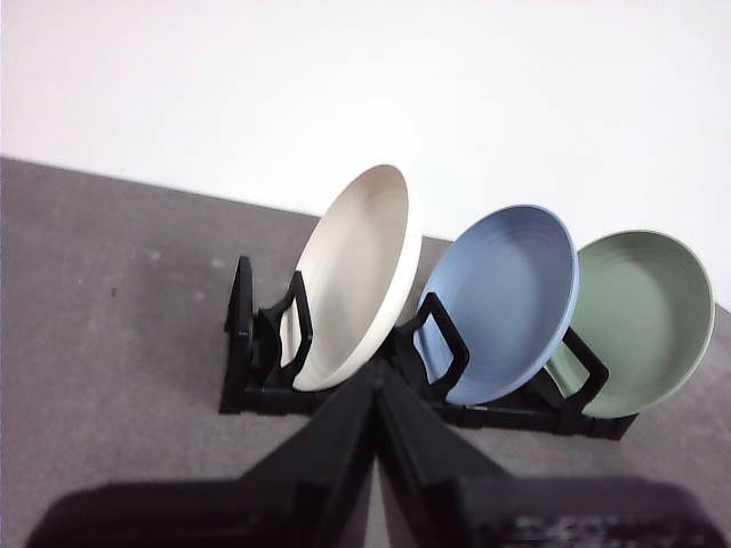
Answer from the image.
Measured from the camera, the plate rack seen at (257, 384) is 41.1 centimetres away.
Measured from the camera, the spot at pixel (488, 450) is 45.8 centimetres away.
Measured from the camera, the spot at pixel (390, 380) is 11.7 centimetres away.
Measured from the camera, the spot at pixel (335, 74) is 68.3 centimetres away.
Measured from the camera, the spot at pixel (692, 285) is 48.4 centimetres away.
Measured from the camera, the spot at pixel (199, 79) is 65.3 centimetres away.
